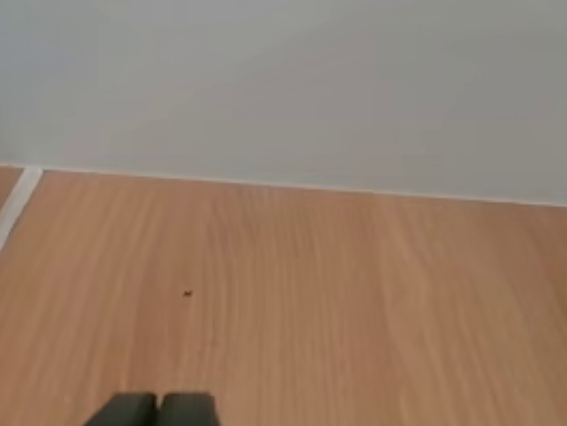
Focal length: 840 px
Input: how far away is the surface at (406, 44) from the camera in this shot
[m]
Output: 0.452
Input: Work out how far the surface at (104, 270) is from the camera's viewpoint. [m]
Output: 0.406
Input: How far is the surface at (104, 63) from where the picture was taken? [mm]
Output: 462
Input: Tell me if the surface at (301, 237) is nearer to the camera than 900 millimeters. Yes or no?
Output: Yes.
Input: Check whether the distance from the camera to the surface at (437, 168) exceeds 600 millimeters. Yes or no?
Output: No.
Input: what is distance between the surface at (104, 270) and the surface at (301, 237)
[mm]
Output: 106
